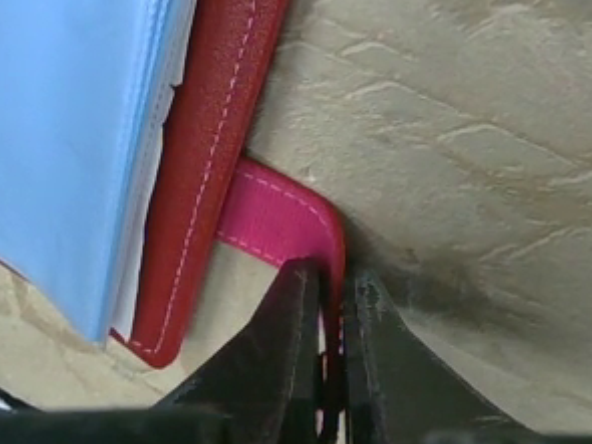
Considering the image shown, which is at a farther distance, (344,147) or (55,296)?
(55,296)

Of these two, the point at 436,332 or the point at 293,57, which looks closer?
the point at 293,57

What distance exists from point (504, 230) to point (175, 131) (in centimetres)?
5.8

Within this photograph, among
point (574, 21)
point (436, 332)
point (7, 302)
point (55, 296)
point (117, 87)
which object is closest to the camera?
point (574, 21)

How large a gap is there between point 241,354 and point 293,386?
12 millimetres

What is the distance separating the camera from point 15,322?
218 mm

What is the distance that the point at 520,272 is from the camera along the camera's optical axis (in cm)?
13.3

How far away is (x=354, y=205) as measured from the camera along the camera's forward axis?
0.141 metres

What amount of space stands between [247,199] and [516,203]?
49mm

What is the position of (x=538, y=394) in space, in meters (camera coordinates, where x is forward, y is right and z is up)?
(0.147, 0.046, -0.032)

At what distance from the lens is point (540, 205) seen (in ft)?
0.406

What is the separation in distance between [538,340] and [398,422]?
7.2cm

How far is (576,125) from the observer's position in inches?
4.45

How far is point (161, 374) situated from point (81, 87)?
90 mm

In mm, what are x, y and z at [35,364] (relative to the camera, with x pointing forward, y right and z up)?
(226, -73, -40)

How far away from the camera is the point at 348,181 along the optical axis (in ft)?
0.454

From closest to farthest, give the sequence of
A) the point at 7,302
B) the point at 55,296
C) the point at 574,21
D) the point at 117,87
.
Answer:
the point at 574,21 → the point at 117,87 → the point at 55,296 → the point at 7,302

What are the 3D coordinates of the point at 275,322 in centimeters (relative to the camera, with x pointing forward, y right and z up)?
(11.1, -0.3, -1.4)

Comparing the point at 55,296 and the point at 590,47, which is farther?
the point at 55,296

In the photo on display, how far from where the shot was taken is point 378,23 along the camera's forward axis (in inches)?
4.65

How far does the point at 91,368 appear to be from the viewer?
0.214 m

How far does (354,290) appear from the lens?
12.6 cm

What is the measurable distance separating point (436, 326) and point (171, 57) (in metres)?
0.069
